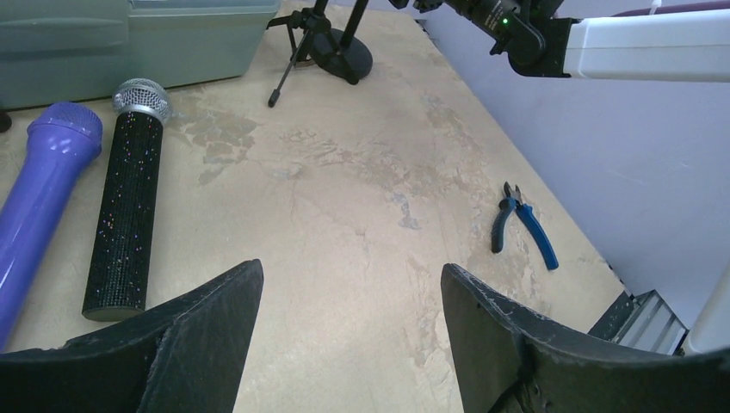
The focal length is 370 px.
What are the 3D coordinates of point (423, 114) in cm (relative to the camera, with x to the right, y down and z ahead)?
(9.3, -16.2, 63.7)

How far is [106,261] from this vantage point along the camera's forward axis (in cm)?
27.5

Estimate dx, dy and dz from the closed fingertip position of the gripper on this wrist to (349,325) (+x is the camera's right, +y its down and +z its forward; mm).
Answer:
(-13, 93, 223)

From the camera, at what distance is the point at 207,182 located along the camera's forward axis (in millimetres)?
386

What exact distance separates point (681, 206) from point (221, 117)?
0.705 metres

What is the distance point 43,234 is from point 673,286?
850mm

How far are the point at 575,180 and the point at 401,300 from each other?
487mm

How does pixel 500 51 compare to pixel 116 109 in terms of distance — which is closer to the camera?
pixel 116 109

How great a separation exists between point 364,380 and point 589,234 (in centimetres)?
56.7

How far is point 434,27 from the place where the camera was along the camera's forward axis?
2.856ft

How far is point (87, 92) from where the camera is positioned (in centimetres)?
35.7

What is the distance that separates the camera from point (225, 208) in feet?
1.242

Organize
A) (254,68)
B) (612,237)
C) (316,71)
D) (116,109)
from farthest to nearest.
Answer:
(612,237) > (316,71) > (254,68) > (116,109)

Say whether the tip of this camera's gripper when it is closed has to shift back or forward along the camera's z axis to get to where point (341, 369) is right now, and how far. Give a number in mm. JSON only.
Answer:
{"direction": "forward", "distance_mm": 196}

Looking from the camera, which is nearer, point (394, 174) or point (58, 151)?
point (58, 151)

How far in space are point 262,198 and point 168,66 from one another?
0.557ft

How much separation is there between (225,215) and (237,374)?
0.915ft

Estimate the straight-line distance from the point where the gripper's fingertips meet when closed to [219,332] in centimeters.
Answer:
5.7

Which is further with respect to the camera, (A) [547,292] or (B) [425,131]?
(B) [425,131]

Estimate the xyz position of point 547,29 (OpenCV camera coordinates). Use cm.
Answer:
(18.3, -18.5, 38.1)

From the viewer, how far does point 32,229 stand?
26.7 centimetres

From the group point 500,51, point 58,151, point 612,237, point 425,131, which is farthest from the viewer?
point 612,237

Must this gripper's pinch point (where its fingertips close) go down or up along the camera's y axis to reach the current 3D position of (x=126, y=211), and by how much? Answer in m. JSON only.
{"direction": "up", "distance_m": 0.022}

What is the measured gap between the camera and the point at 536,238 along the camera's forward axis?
58.4cm

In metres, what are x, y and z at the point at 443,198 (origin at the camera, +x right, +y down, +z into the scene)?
(0.108, -0.015, 0.542)

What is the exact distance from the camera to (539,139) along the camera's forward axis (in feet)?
2.438

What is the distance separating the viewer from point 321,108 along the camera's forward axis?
20.70 inches
